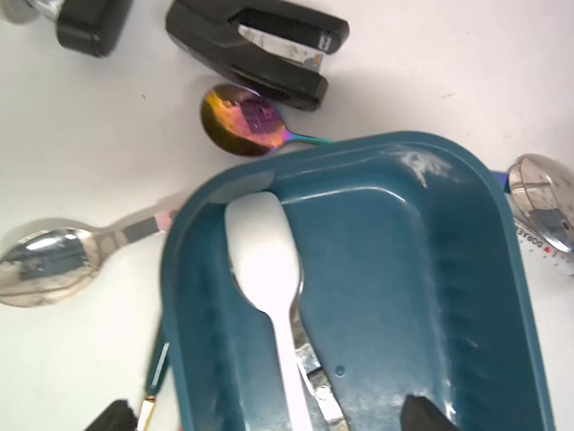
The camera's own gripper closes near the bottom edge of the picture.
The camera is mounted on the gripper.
(1) How far up or down in the gripper frame must the TCP shift to be aligned with the iridescent spoon @ (x=244, y=126)?
Solution: 0.043 m up
(2) Is the iridescent spoon @ (x=244, y=126) left or right of the robot hand?
Solution: left
(3) Horizontal alignment with the steel spoon @ (x=555, y=203) requires moving which way, left or right?
Solution: right
(4) How far apart are the jaw tips and the white spoon @ (x=264, y=260)?
Solution: ~0.102 m
(5) How far should I advance the hand so its fingertips are level with the steel spoon @ (x=555, y=203)?
Solution: ~0.138 m
(6) What's the camera's distance to the iridescent spoon @ (x=244, y=126)?
Solution: ~0.200 m
